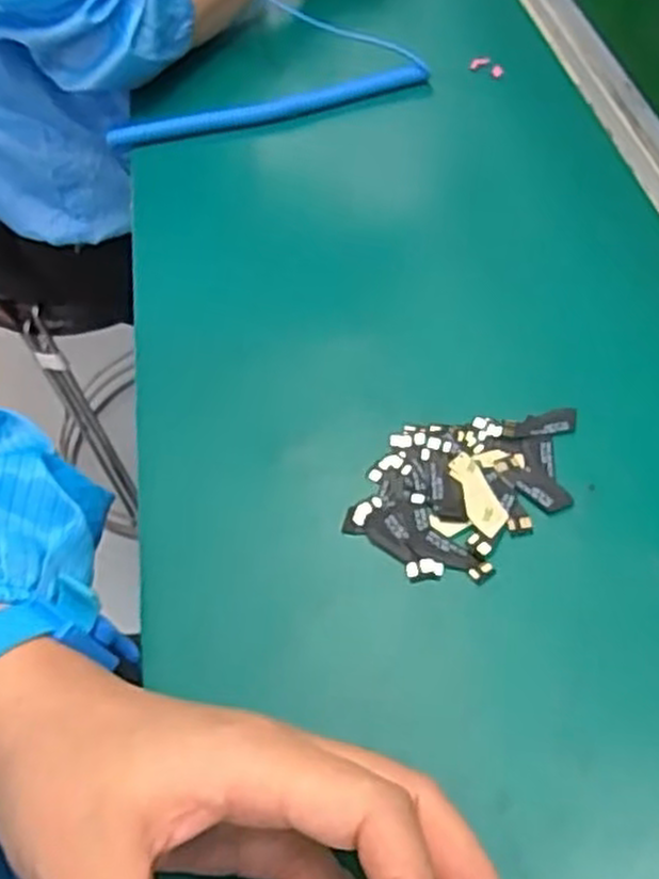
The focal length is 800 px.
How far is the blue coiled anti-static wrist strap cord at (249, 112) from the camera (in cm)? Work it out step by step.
Opposite edges: (111, 143), (428, 74)
True size ≈ 21.7 cm
Size in pixels = √((428 − 111)² + (143 − 74)²) = 324 px
Depth = focal length × true size ÷ size in pixels = 800 × 21.7 ÷ 324 = 53.6 cm
